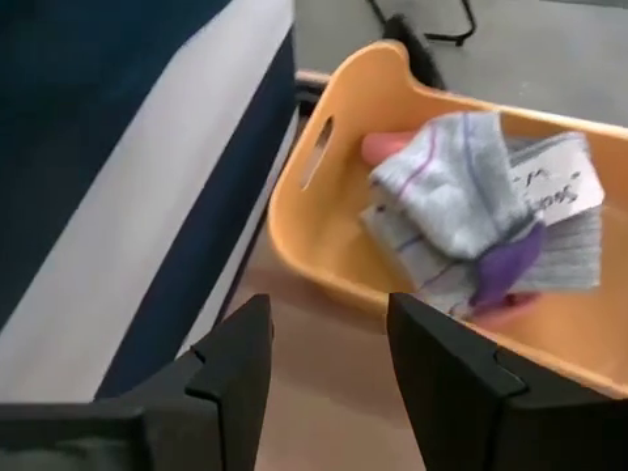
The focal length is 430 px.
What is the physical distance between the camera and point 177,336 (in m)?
0.225

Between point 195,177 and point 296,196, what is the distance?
58 millimetres

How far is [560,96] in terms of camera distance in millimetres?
1188

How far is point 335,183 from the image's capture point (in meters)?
0.272

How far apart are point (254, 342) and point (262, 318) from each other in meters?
0.010

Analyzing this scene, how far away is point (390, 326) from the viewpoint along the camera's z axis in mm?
103

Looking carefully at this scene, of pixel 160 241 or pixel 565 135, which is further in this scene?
pixel 565 135

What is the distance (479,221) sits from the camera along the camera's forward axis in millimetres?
205

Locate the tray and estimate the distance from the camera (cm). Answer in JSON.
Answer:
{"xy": [326, 249], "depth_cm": 26.9}

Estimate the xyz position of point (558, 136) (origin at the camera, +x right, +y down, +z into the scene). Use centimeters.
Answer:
(12.2, -5.0, 21.7)

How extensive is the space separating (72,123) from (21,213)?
29 mm

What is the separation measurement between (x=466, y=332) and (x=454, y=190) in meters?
0.139

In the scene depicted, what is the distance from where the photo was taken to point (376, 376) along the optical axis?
236 millimetres

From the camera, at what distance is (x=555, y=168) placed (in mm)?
209

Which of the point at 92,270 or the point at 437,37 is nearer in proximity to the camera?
the point at 92,270

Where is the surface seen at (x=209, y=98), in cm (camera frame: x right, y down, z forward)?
(-4.6, -6.0, 18.4)

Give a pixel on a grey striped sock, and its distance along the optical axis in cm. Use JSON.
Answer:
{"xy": [484, 208], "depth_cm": 20.7}

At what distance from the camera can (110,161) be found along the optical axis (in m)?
0.138
